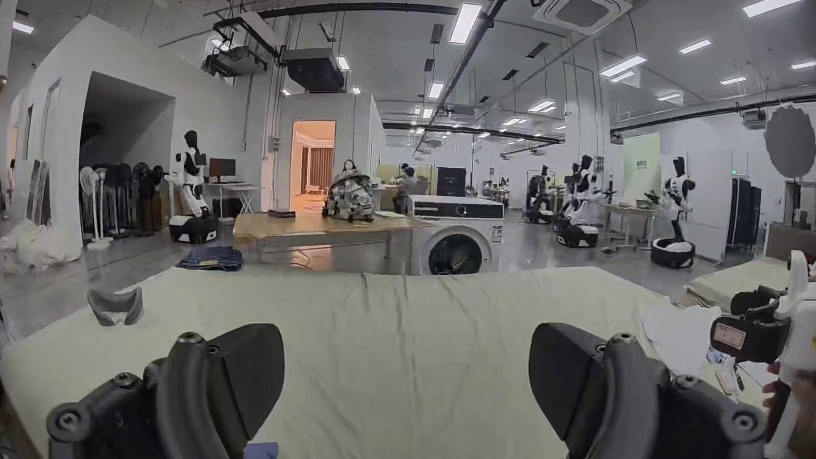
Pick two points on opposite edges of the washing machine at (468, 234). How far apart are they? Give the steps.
Physical size ≈ 57.9 cm
Endpoints: (412, 234), (502, 234)
Size in the image = 502 - 412 = 90 px
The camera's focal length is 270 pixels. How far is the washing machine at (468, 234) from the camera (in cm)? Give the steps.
Distance from the camera = focal length × physical size / size in the image = 270 × 57.9 / 90 = 173.7 cm
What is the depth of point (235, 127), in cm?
536.5
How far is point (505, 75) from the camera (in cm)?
814.3
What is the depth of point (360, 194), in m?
1.45
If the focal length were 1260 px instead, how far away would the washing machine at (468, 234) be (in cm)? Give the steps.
Distance from the camera = focal length × physical size / size in the image = 1260 × 57.9 / 90 = 810.6 cm
